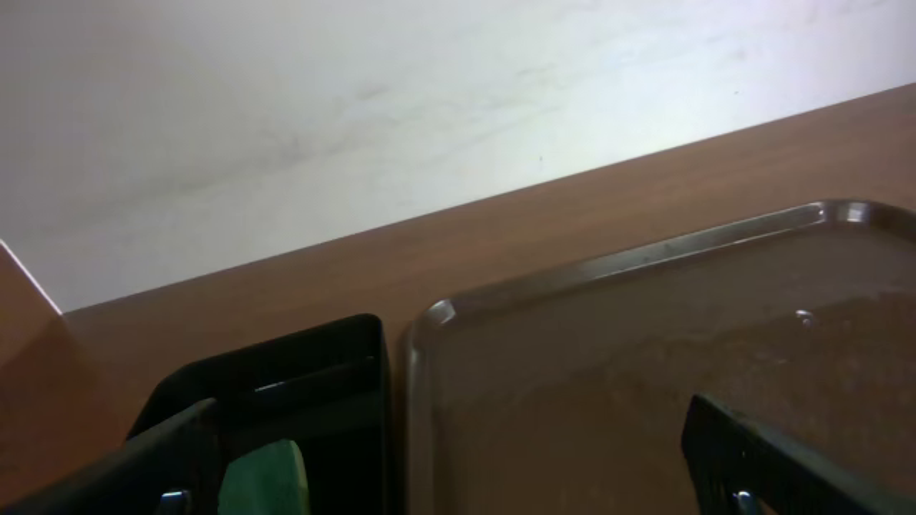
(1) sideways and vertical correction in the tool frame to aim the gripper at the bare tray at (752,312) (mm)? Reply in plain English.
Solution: The alignment correction needed for the bare tray at (752,312) in the gripper's frame is 210mm right and 108mm down.
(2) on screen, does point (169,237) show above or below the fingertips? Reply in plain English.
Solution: Point (169,237) appears above the fingertips in the photo.
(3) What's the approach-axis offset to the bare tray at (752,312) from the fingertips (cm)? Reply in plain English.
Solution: The remaining forward travel before the fingers are even with the bare tray at (752,312) is 21.0cm.
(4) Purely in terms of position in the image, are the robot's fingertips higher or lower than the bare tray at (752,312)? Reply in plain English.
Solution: The robot's fingertips are lower in the image.
